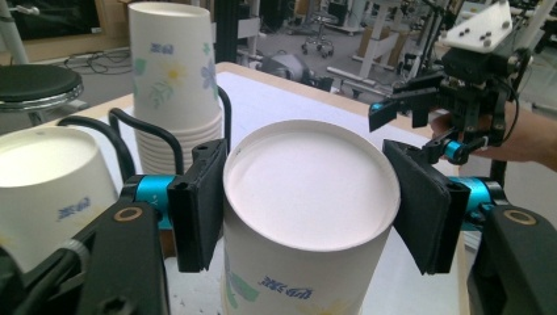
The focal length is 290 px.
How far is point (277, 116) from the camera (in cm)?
51.7
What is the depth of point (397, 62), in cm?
330.3
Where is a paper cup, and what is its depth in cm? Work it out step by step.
Location: (311, 192)
Opposite edges: (225, 217), (393, 217)
Span in pixels = 393 - 225 = 168 px
Physical span: about 4.7 cm
Distance = focal length * physical span / span in pixels = 290 * 4.7 / 168 = 8.1 cm
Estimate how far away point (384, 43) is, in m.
2.793
